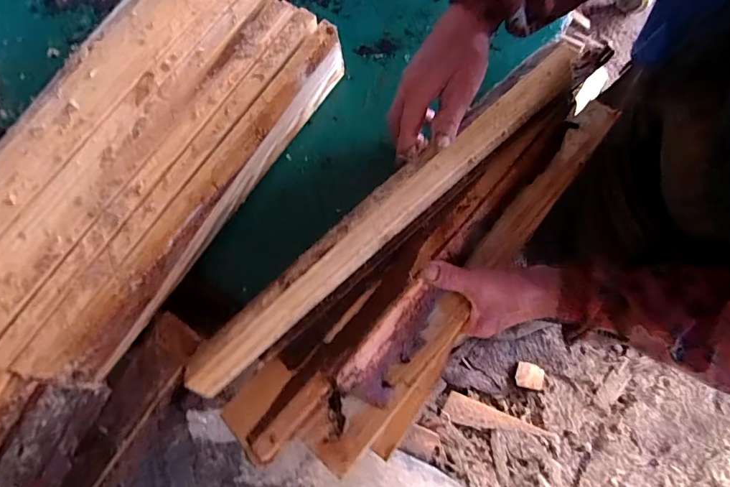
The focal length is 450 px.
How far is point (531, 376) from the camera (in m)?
1.25
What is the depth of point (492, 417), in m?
1.21
